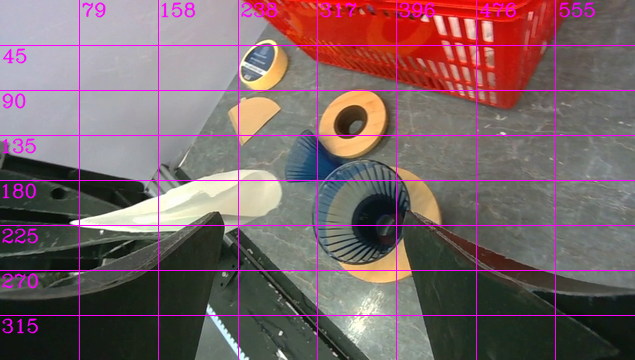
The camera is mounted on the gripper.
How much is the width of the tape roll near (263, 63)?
Something like 10.7cm.
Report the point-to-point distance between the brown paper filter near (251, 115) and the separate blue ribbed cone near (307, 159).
Around 25.6cm.
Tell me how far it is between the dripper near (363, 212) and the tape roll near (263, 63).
Approximately 46.8cm.
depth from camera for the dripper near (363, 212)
34.6cm from the camera.
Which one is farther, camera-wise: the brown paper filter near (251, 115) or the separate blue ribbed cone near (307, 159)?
It's the brown paper filter.
